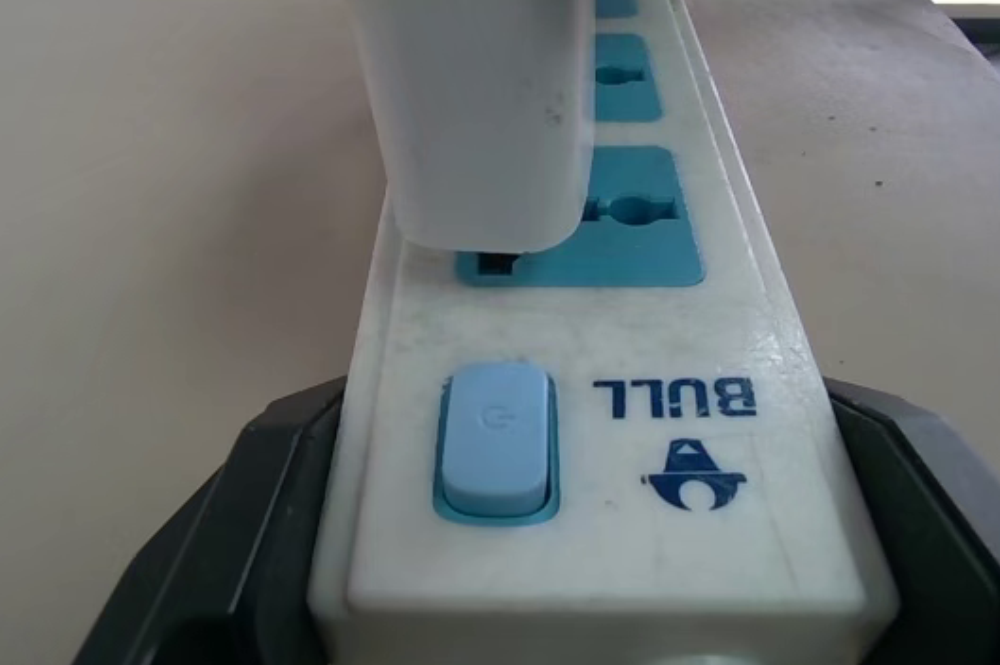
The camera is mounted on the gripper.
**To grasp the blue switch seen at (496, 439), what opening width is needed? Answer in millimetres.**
13

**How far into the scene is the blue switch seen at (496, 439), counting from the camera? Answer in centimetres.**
7.6

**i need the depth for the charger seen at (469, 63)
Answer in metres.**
0.074

